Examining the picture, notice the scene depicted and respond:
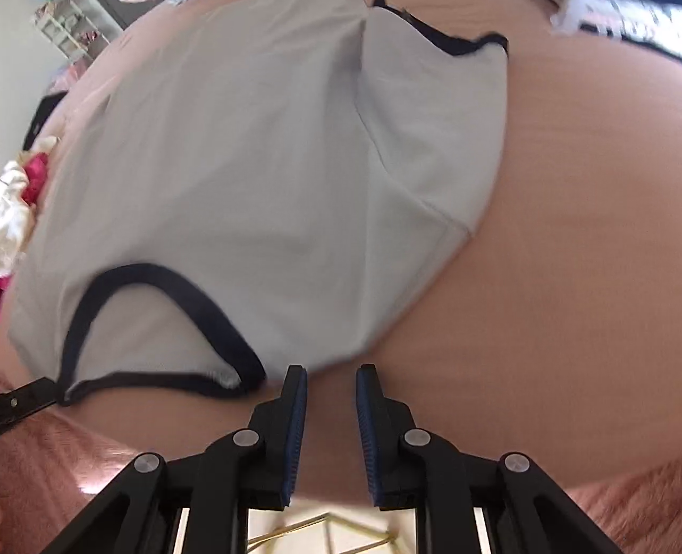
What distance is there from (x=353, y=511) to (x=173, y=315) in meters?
0.13

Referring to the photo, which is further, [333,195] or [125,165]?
[125,165]

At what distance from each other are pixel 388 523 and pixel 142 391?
20.24 inches

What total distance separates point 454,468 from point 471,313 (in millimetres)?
70

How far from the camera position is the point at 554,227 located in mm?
121

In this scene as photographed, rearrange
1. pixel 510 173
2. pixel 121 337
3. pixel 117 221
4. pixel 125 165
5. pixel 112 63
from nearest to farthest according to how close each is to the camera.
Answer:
pixel 510 173 < pixel 121 337 < pixel 117 221 < pixel 125 165 < pixel 112 63

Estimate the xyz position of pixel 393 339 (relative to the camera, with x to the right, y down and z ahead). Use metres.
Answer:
(0.020, 0.024, 0.126)

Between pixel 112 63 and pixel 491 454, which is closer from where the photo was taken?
pixel 491 454

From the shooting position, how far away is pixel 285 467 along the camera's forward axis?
0.07m

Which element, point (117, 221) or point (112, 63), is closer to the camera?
point (117, 221)

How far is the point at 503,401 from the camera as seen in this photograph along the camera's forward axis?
0.10 m

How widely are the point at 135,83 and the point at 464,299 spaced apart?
0.39m

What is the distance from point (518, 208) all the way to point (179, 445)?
198 millimetres

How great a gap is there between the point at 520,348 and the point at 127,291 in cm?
20.7

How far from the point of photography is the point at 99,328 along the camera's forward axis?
16.8 cm

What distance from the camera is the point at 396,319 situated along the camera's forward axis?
0.13 m

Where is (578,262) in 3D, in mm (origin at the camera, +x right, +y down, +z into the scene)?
(100, -7, 112)

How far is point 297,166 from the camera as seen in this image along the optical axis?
0.16 meters

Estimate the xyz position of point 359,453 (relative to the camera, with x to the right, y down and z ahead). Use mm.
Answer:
(7, 68, 113)

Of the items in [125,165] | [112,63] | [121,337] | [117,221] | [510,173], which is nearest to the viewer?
[510,173]

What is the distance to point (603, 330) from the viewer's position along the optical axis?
0.10 m

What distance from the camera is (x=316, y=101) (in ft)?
0.55

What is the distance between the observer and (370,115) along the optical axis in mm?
159
